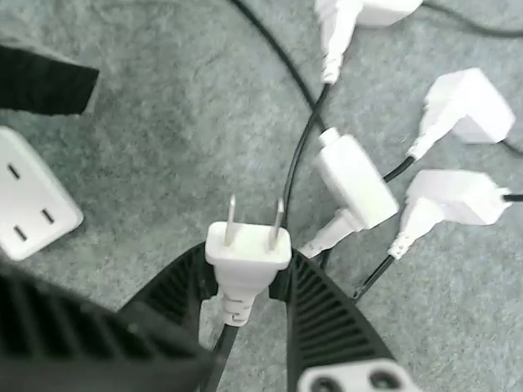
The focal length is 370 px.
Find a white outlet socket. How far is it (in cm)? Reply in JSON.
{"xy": [33, 205], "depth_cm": 15.3}
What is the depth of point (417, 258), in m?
0.244
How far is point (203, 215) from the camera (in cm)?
19.5
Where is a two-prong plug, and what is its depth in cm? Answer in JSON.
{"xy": [247, 246], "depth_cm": 10.9}
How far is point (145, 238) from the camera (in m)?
0.187
